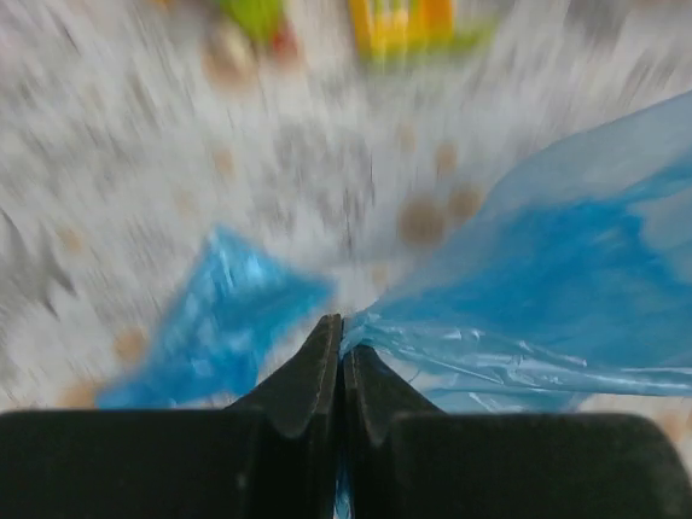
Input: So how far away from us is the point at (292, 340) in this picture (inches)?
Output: 14.2
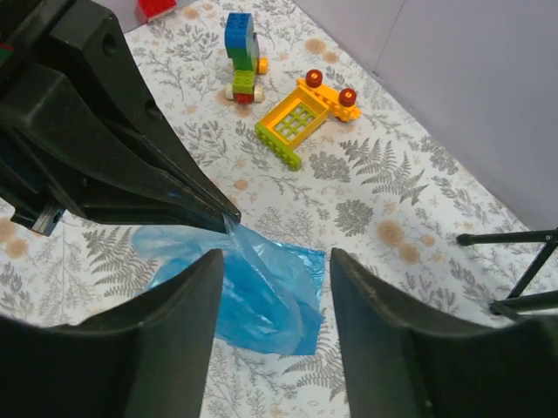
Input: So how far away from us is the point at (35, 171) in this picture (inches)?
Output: 5.2
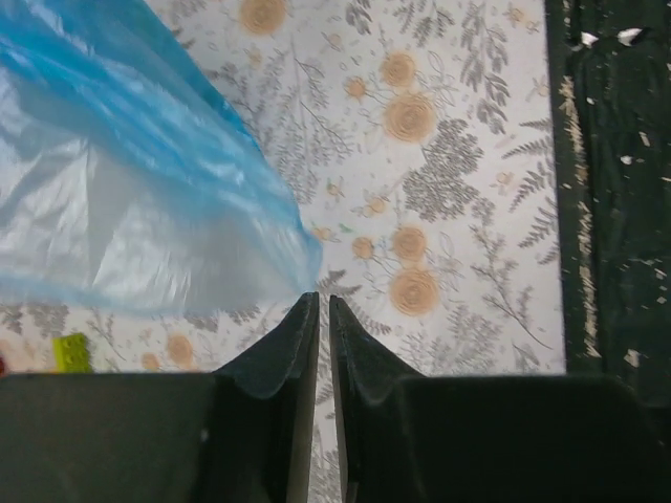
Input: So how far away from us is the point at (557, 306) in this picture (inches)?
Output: 12.6
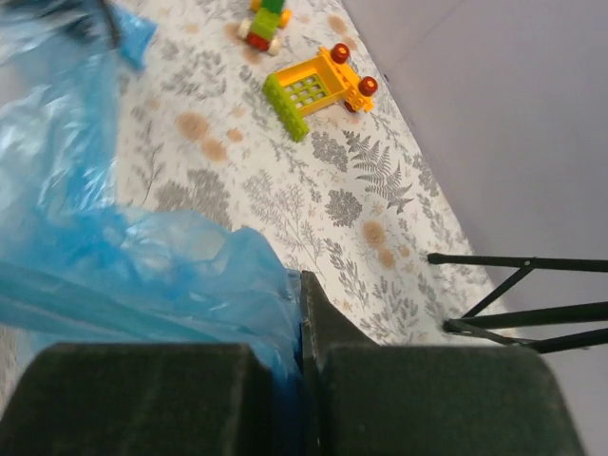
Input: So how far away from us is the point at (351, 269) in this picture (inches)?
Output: 20.1
